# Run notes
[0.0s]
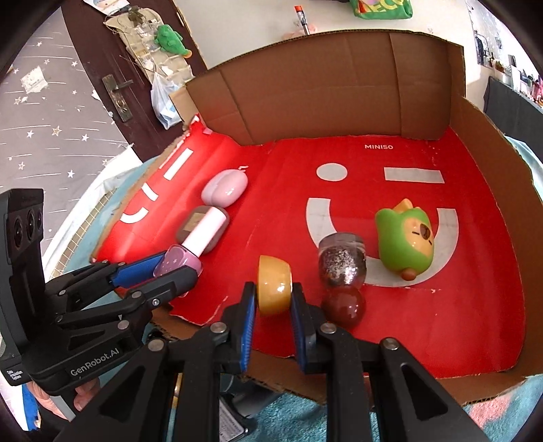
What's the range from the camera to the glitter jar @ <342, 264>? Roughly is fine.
11 cm.
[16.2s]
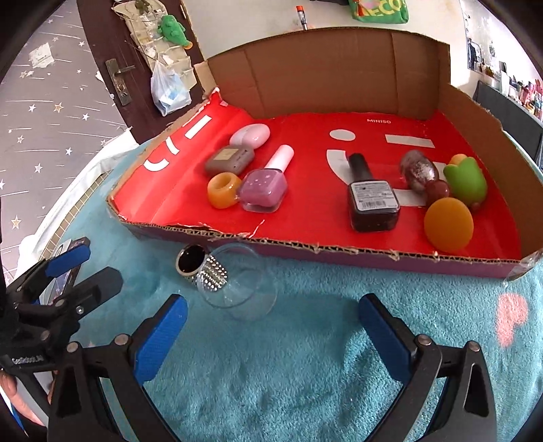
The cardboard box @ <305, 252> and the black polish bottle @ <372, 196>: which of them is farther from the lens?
The black polish bottle.
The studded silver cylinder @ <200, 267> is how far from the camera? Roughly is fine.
12 cm.
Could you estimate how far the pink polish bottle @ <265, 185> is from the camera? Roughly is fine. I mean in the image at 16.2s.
16 cm.
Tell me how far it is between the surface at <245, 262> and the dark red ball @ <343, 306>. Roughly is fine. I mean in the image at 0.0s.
9 cm.
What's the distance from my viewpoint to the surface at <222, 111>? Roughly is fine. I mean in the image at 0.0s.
26 cm.
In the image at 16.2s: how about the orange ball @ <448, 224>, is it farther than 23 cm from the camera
No.
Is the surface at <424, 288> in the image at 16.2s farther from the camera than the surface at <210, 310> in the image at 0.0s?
No.
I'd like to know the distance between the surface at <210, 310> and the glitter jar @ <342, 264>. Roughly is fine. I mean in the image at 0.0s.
10 cm.
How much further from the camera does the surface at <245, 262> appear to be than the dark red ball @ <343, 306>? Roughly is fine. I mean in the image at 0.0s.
6 cm.
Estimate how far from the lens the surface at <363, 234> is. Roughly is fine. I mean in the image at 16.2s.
14 cm.
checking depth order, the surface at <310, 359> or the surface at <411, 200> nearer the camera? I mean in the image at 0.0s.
The surface at <310, 359>.
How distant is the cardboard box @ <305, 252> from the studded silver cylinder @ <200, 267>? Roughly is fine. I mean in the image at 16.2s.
6 cm.
